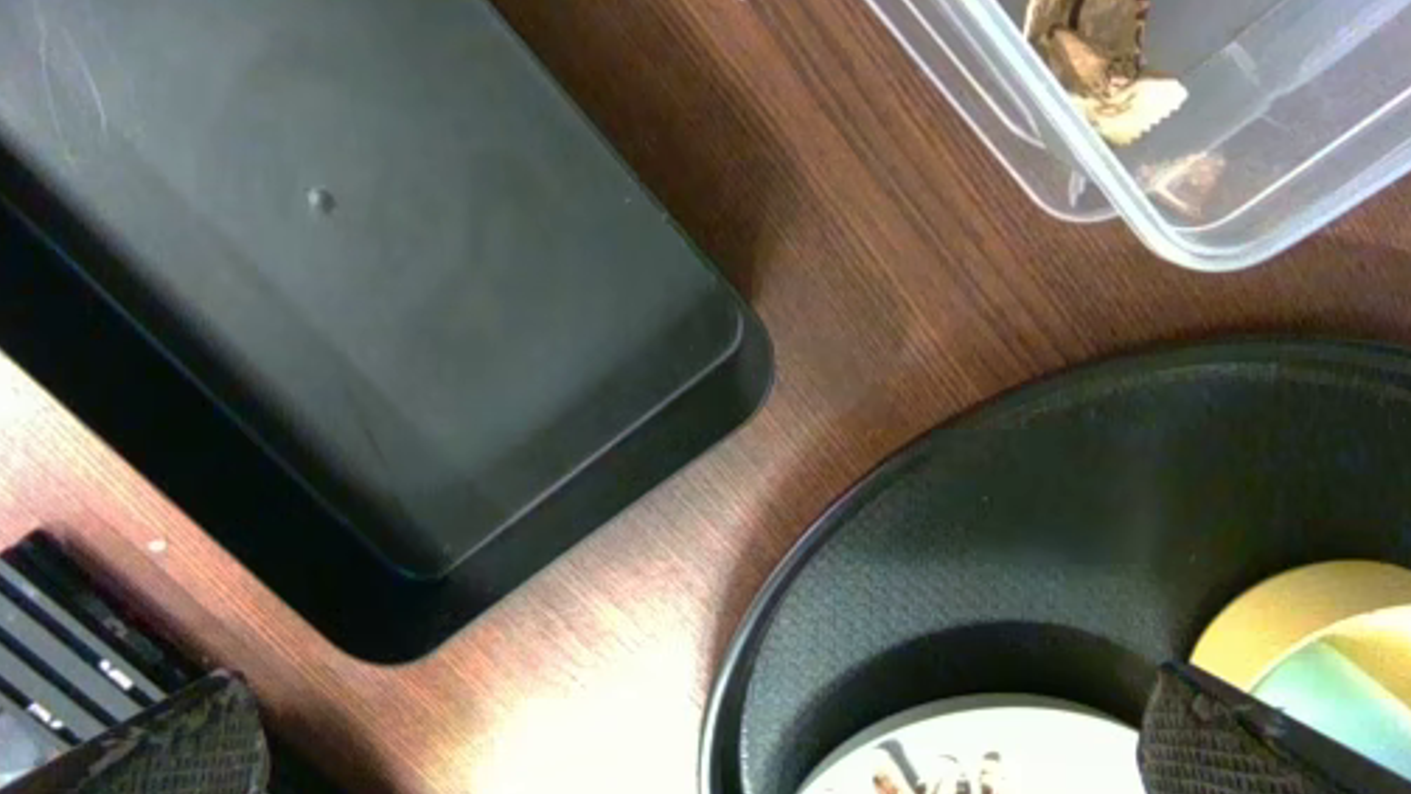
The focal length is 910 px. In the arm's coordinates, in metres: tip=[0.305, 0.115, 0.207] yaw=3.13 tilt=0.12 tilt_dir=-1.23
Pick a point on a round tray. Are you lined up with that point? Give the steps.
Round tray: at (1028, 562)
Spot straight below the gripper: (735, 274)
Error right in the image ≈ 0.108 m
Error up in the image ≈ -0.105 m
Image right, in the arm's axes = (cos(yaw), sin(yaw)) = (cos(3.13), sin(3.13)) = (-1.000, 0.012)
Image up, in the arm's axes = (-sin(yaw), cos(yaw)) = (-0.012, -1.000)
Move = error right × image right + error up × image up = 0.108 × (-1.000, 0.012) + (-0.105) × (-0.012, -1.000) = (-0.107, 0.106) m
New position = tip + move = (0.305, 0.115) + (-0.107, 0.106) = (0.198, 0.221) m
Distance to move = √((-0.107)² + 0.106²) = 0.151 m
Lined up (within 0.02 m)? 0.151 ≥ 0.02, so no
